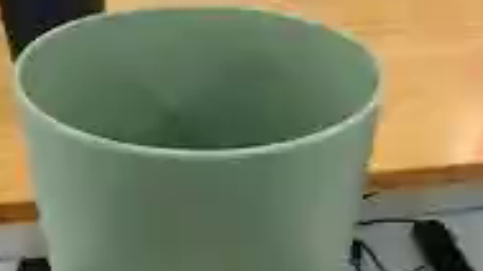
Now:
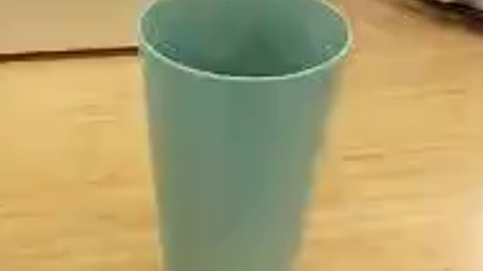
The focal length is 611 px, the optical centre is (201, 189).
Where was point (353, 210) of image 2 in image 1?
hidden
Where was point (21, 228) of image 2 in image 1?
hidden
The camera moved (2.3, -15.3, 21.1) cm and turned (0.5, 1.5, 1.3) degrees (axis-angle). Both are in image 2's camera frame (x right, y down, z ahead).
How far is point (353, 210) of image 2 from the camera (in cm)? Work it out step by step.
In image 1: hidden, so can't triangulate
Depth ≈ 41.0 cm
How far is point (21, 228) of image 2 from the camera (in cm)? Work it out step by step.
In image 1: hidden, so can't triangulate
Depth ≈ 39.0 cm
